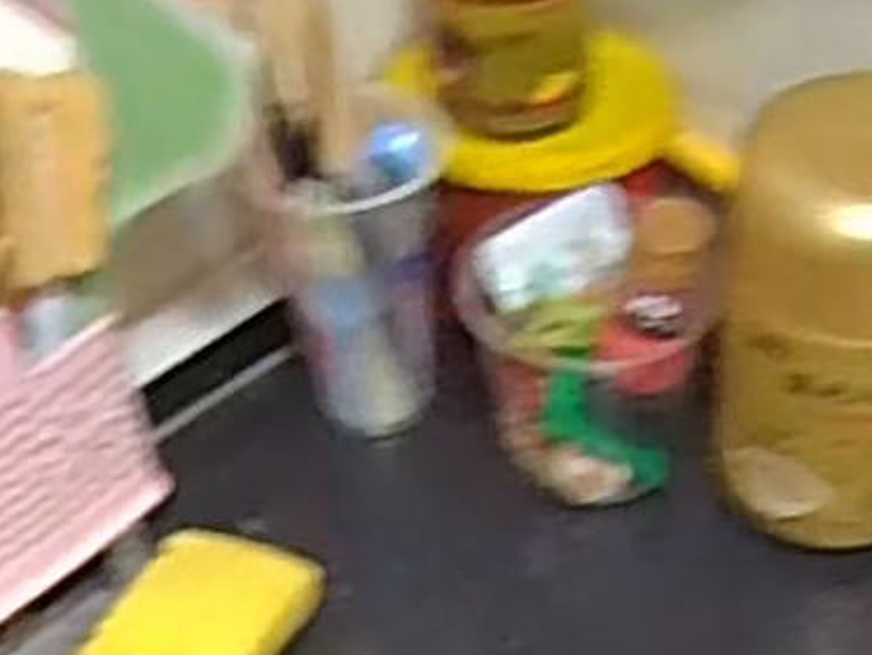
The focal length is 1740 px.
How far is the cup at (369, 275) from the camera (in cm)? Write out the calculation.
Opposite edges: (379, 118), (377, 438)
Real size ≈ 14.3 cm
Size in the image = √((379 - 377)² + (438 - 118)²) = 320 px
Depth = focal length · real size / size in the image = 1740 · 14.3 / 320 = 77.8 cm
